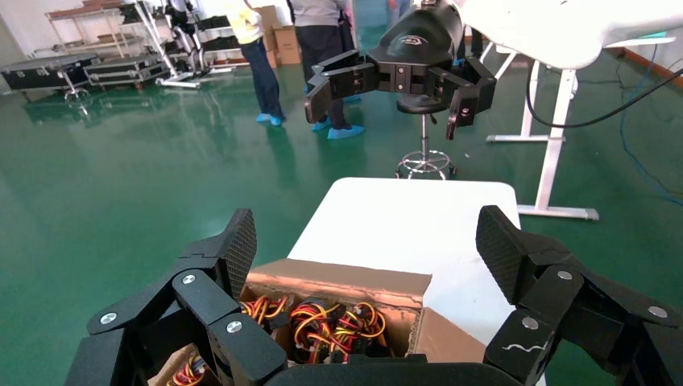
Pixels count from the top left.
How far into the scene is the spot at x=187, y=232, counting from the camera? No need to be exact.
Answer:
It's roughly 209 centimeters from the lens.
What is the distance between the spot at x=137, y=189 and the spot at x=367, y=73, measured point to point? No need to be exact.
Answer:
267 centimeters or so.
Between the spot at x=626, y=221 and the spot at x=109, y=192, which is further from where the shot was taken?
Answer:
The spot at x=109, y=192 is further.
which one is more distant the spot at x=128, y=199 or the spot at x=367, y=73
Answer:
The spot at x=128, y=199 is further away.
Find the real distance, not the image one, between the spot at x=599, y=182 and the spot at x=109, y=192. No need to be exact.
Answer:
roughly 322 centimeters
